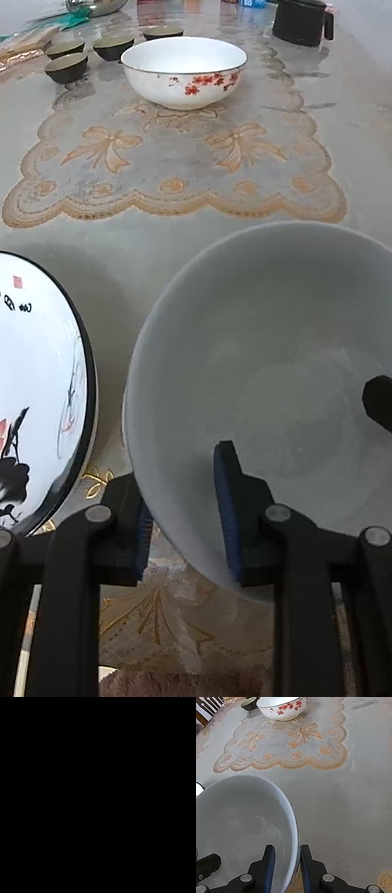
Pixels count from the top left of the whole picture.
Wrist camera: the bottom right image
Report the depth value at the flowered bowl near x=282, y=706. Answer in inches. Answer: 10.9 in
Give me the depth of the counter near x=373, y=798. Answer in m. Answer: 0.195 m
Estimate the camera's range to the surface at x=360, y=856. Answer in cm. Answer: 16.2 cm
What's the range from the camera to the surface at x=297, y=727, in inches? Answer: 12.5 in
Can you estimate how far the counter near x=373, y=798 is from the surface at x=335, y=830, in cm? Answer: 7.2 cm
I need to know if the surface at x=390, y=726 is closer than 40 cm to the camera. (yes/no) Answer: yes
